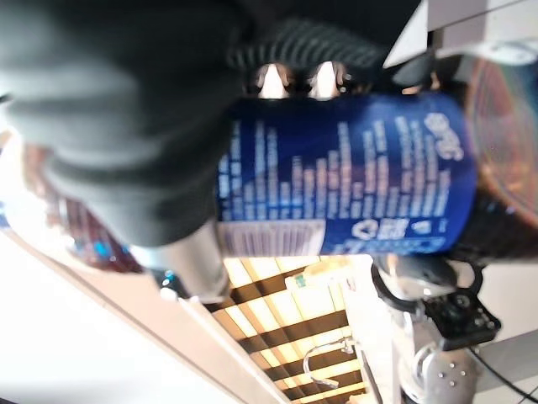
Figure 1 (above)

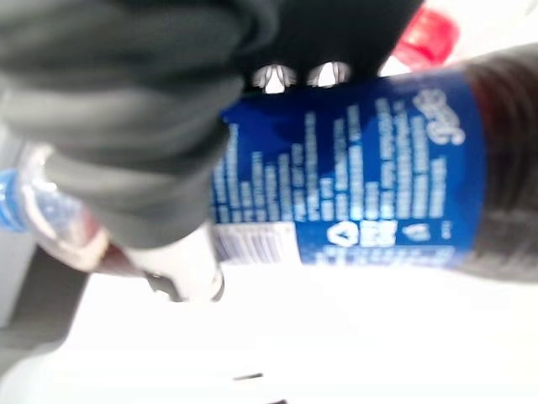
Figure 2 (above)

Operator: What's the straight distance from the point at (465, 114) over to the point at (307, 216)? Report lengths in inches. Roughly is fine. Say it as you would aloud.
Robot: Two inches
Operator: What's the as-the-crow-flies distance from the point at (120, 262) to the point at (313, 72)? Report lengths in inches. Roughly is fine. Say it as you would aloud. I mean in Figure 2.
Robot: Three inches
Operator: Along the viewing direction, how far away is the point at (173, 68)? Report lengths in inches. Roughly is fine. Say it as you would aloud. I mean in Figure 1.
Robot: Two inches
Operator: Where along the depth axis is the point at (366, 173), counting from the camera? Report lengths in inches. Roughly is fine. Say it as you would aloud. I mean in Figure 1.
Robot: Three inches
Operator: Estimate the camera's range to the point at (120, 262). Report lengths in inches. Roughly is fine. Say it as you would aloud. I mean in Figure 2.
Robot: Four inches
